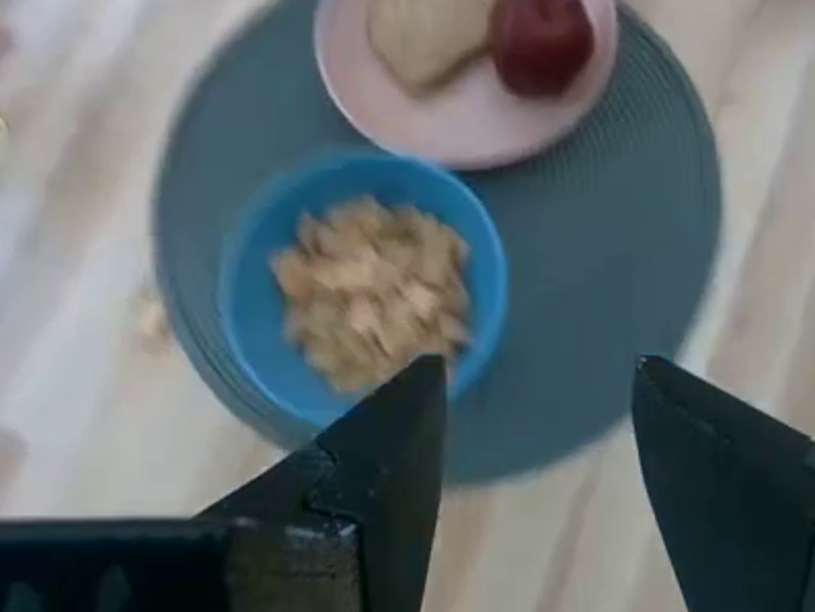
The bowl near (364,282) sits 37.7 cm from the camera.
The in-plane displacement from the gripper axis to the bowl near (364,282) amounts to 7.7 cm to the left and 8.1 cm down.
